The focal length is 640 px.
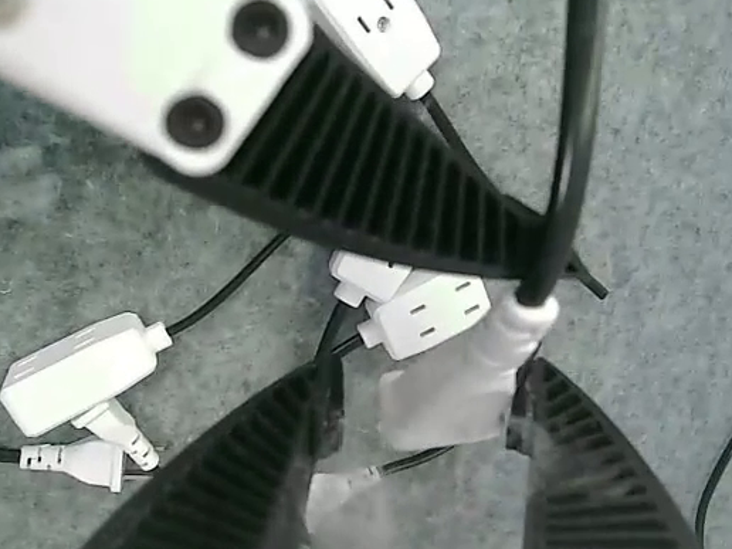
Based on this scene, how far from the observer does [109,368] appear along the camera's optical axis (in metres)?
0.229

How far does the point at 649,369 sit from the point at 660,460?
6.3 centimetres

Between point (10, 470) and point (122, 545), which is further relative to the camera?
point (10, 470)

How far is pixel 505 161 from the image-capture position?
28.0cm

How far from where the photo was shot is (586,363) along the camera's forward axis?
12.89 inches

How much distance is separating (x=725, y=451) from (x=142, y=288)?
13.39 inches

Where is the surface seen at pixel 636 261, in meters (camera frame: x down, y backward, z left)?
(-0.006, -0.318, -0.137)

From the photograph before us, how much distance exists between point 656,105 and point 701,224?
71mm

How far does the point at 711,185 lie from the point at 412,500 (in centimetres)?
22.0

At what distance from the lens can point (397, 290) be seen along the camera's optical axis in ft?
0.875

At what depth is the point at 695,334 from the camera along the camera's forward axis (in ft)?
1.130

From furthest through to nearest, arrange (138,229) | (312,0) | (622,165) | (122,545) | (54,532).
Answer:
(622,165), (54,532), (138,229), (312,0), (122,545)

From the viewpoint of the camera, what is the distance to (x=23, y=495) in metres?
0.260

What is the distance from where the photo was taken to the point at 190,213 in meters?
0.247

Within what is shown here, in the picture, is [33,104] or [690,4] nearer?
[33,104]

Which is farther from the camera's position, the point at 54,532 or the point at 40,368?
the point at 54,532

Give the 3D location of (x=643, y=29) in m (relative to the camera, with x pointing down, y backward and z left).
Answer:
(-0.110, -0.281, -0.124)

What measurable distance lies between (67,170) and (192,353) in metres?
0.083

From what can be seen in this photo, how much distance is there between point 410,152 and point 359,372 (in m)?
0.205

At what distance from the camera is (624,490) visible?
90 millimetres

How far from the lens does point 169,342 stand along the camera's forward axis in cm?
24.5

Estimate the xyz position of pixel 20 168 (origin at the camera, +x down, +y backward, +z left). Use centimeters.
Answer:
(-3.6, -22.6, 11.7)

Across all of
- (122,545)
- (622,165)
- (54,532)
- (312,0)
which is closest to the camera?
(122,545)
